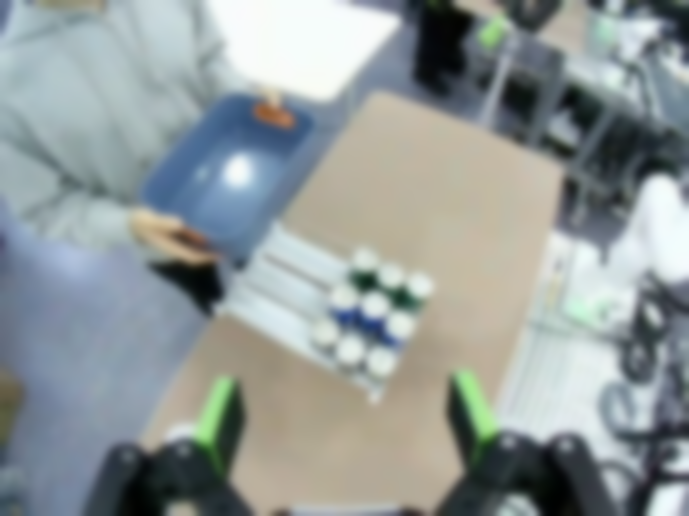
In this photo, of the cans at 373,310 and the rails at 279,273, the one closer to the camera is the cans.
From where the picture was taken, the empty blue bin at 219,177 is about 0.672 m away.
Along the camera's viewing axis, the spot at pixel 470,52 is 2.596 m out.
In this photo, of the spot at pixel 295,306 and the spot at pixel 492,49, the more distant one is the spot at pixel 492,49.
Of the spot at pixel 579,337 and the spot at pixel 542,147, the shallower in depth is the spot at pixel 579,337.
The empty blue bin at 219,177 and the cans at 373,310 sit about 0.365 m from each other.
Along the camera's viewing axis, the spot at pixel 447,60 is 2.163 m out.
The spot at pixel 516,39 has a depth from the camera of 1.414 m.
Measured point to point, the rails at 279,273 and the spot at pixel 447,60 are 2.030 m apart.
